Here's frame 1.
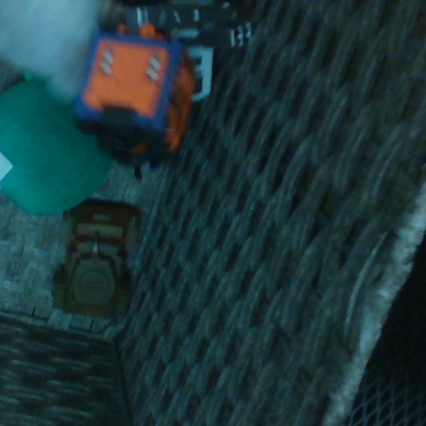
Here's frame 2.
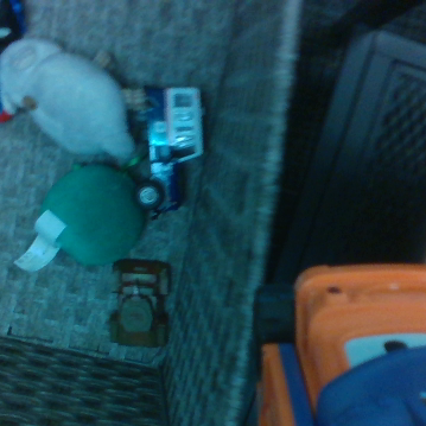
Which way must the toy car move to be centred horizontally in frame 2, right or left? right
